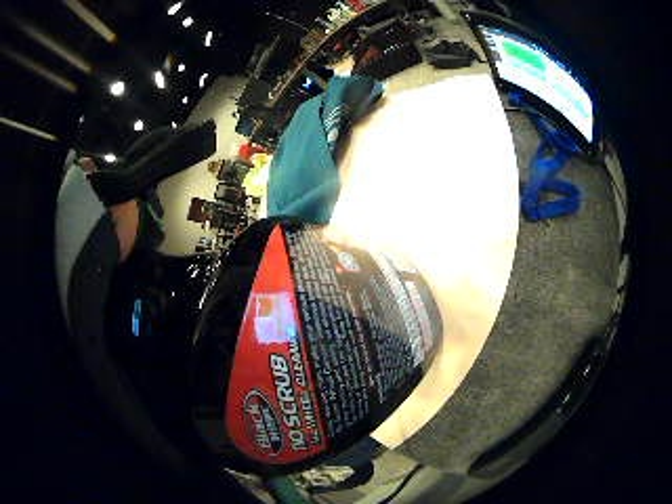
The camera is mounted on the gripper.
Q: Which is closer: pixel x=473, y=198, pixel x=290, y=183?
A: Pixel x=473, y=198 is nearer the lens.
Q: How far off is pixel x=368, y=99 from whoever took this picture?
A: It's about 17.7 centimeters away.
Q: please estimate depth for pixel x=471, y=311
A: Maybe 8.2 centimeters.
Q: Estimate depth: pixel x=481, y=295.
A: It's about 7.9 centimeters away.
Q: Who's closer to the camera, pixel x=448, y=194 or pixel x=295, y=156?
A: It's pixel x=448, y=194.
Q: Determine the distance from pixel x=471, y=311 to pixel x=473, y=198.
A: About 8.1 centimeters, straight-line.
Q: Estimate the real-world distance between pixel x=295, y=156 and pixel x=368, y=99.
A: Somewhere around 14.8 centimeters.
